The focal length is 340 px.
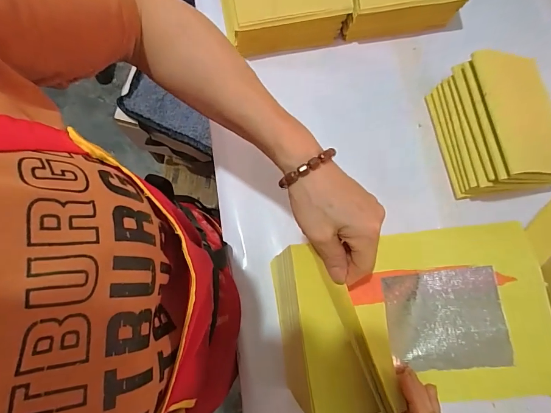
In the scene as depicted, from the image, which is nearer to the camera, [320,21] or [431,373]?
[431,373]

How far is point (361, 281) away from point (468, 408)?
0.817 ft

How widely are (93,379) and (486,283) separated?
34.1cm

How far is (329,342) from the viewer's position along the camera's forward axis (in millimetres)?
315

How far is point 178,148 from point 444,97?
508 millimetres

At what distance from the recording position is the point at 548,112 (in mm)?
448

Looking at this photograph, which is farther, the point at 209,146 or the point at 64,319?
the point at 209,146

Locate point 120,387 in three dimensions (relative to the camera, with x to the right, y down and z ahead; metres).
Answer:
(-0.077, 0.089, 0.160)

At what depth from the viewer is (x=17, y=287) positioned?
0.135 metres

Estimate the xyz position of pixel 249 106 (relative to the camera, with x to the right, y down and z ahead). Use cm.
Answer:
(-2.1, -7.8, 27.1)

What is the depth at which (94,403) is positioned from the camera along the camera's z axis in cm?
14.9

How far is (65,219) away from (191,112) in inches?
23.19

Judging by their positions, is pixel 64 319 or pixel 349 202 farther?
pixel 349 202

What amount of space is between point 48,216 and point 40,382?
0.239 ft

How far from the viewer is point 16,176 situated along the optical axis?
0.485ft

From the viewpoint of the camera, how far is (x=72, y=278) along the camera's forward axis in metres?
0.149

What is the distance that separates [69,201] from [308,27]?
46.5 cm

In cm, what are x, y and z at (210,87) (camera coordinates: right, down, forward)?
(-5.3, -9.6, 27.9)

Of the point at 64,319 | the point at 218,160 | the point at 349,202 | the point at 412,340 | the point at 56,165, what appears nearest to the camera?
the point at 64,319

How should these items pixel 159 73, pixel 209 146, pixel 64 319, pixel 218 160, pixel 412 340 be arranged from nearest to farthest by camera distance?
1. pixel 64 319
2. pixel 159 73
3. pixel 412 340
4. pixel 218 160
5. pixel 209 146

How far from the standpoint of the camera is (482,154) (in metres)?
0.456

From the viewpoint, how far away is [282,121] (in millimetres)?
270

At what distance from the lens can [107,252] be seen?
165mm
